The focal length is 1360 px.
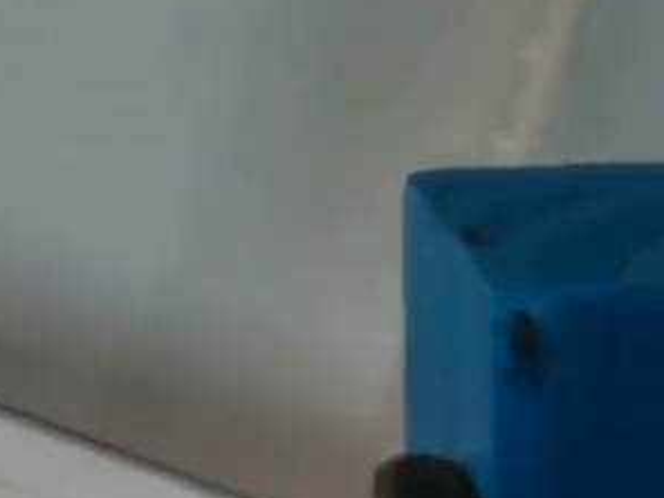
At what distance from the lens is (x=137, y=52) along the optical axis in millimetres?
351

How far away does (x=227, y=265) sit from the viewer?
13.50 inches

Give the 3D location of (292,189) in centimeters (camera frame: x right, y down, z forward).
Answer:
(-1.0, -1.5, 34.6)

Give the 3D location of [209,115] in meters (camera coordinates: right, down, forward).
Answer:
(-0.031, -0.034, 0.348)

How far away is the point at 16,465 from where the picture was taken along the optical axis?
0.897ft

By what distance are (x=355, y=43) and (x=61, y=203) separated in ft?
0.282

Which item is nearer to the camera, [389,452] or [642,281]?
[642,281]

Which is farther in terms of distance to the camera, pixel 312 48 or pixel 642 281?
pixel 312 48

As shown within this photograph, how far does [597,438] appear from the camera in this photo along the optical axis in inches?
3.98

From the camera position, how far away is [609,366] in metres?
0.101

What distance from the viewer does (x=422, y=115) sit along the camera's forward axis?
1.145 ft

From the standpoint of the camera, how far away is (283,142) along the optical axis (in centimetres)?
34.7

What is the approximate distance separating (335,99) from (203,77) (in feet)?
0.114

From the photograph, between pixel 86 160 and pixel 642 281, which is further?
pixel 86 160

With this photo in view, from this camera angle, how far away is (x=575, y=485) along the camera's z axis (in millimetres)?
102

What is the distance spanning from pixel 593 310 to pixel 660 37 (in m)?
0.266

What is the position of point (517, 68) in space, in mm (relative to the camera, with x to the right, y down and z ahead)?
(47, -46, 351)

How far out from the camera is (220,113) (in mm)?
348

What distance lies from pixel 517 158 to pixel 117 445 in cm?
12.3

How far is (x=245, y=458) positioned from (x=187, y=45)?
0.106 meters

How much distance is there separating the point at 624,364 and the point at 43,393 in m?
0.256
